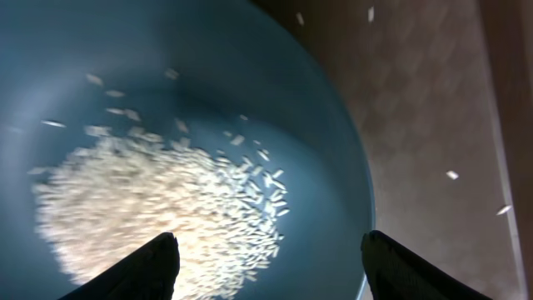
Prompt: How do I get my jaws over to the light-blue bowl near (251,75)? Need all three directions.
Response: Left: 8 millimetres / up: 45 millimetres / forward: 72 millimetres

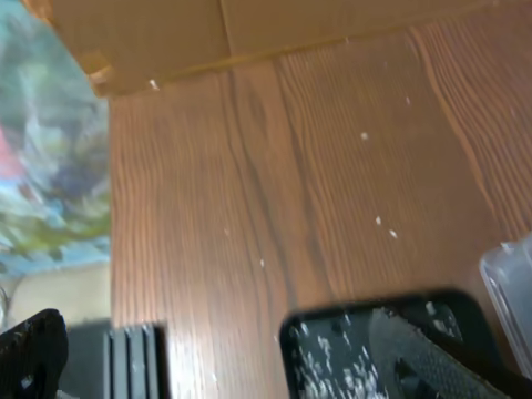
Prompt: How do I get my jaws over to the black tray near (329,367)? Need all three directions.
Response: Right: 117 millimetres / down: 240 millimetres / forward: 181 millimetres

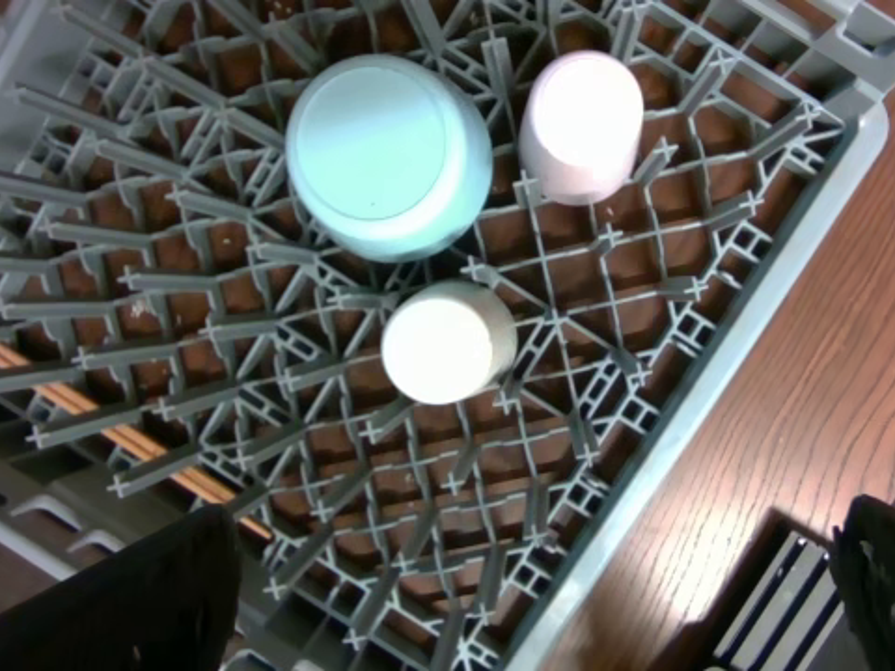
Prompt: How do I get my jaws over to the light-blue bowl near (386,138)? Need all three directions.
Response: Left: 76 millimetres / up: 32 millimetres / forward: 261 millimetres

